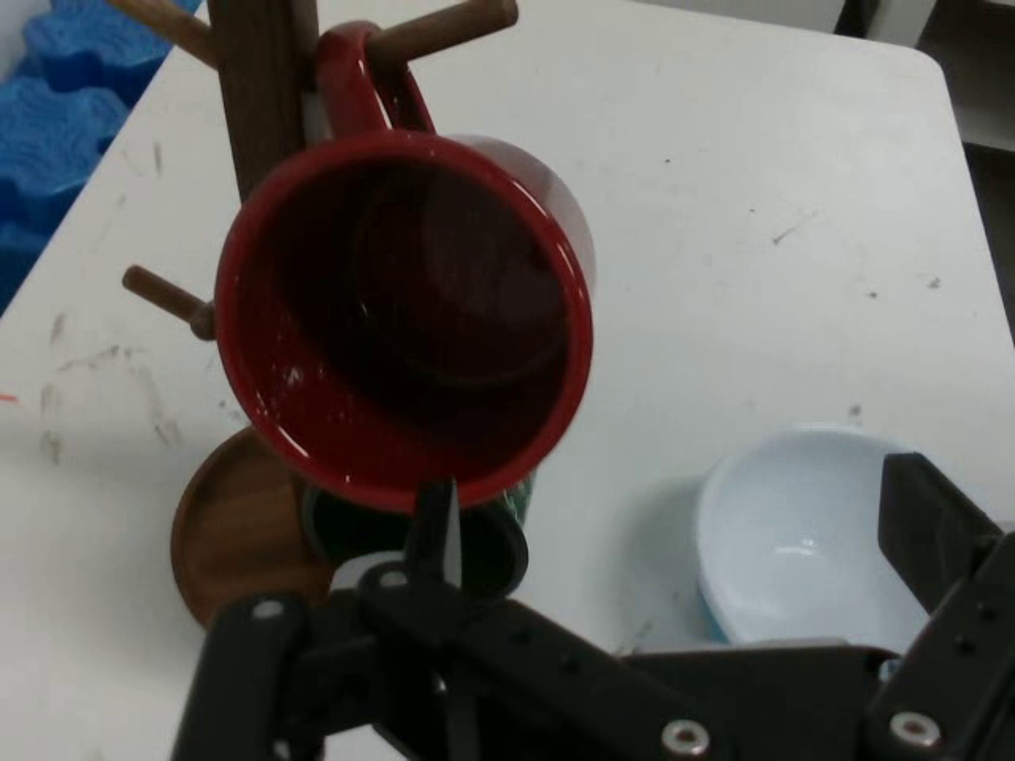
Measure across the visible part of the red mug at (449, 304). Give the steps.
Real size ≈ 9.2 cm
Endpoints: (243, 206), (588, 370)
Size in pixels = √((588 − 243)² + (370 − 206)²) = 382 px
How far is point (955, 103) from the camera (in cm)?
133.1
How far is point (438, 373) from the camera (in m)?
0.31
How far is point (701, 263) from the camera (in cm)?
61.4
